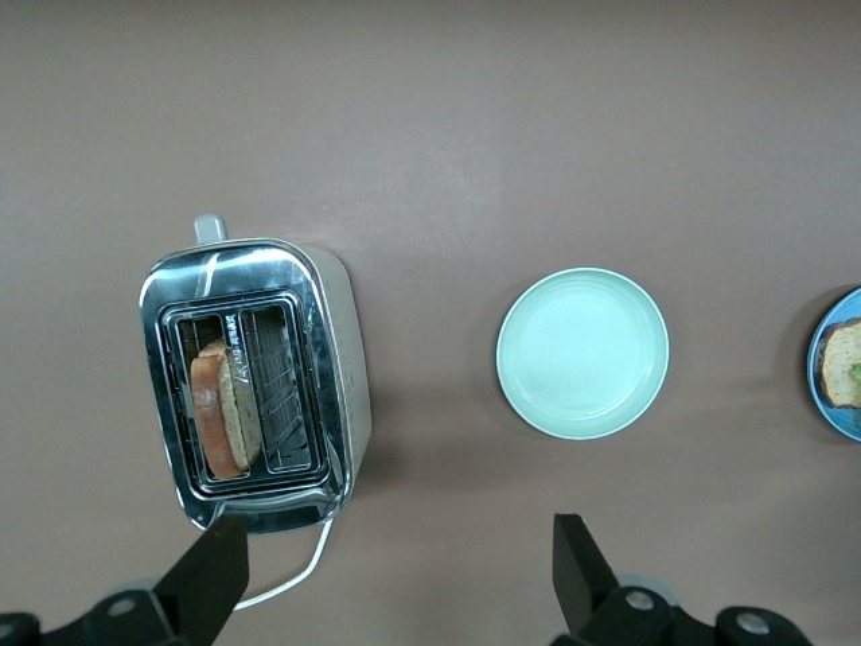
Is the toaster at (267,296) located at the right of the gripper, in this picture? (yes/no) No
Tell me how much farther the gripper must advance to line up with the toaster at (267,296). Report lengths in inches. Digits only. 10.2
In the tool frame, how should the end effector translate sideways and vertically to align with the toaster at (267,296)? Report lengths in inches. left: 4.9 / up: 2.6
